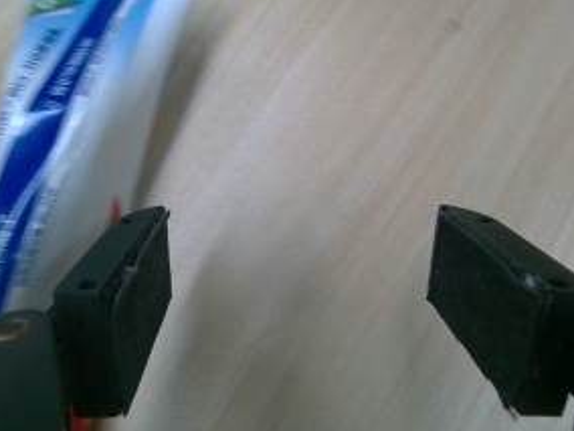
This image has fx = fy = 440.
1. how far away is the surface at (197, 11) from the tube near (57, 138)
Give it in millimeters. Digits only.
75
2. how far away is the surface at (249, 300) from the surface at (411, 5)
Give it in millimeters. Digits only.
123
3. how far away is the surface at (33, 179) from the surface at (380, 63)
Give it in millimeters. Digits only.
120
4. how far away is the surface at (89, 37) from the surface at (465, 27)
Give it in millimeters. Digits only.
131
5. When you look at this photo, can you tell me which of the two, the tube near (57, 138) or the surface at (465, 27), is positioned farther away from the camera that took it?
surface at (465, 27)
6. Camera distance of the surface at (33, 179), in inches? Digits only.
4.4
